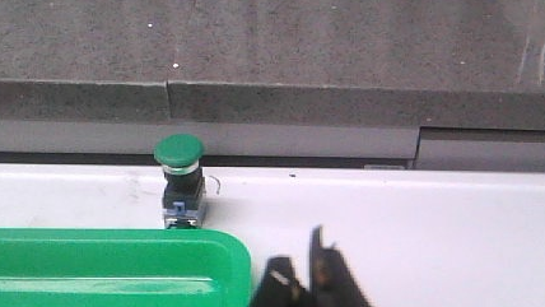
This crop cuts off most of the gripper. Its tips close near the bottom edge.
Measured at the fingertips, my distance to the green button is 38.2 cm.
